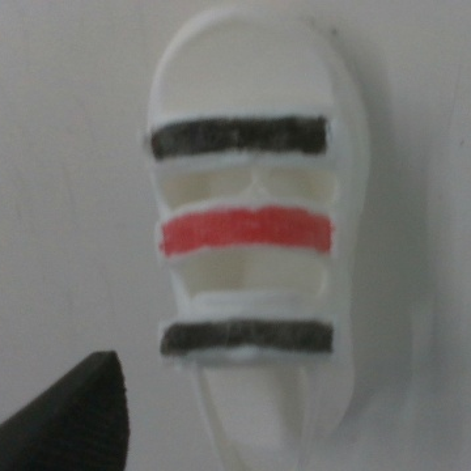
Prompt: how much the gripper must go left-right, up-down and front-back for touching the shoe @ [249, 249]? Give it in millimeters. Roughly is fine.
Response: 14 to the left, 21 up, 25 forward

